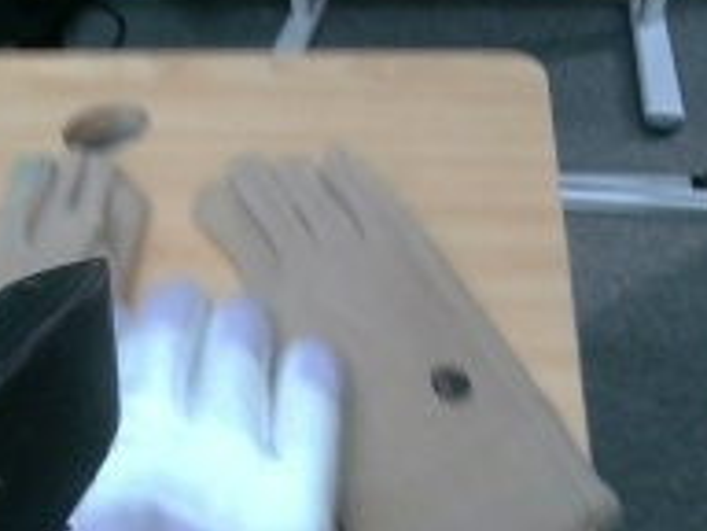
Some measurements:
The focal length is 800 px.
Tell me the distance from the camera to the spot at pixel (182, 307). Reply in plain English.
The spot at pixel (182, 307) sits about 11.9 inches away.

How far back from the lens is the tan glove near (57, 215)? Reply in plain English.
It's roughly 14.6 inches from the lens.

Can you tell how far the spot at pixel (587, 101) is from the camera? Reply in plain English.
Estimated at 59.2 inches.

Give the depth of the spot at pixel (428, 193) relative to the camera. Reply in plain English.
Maybe 15.6 inches.

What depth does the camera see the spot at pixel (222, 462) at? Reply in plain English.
About 9.8 inches.

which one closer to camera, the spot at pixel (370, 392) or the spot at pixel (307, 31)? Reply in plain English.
The spot at pixel (370, 392) is closer.

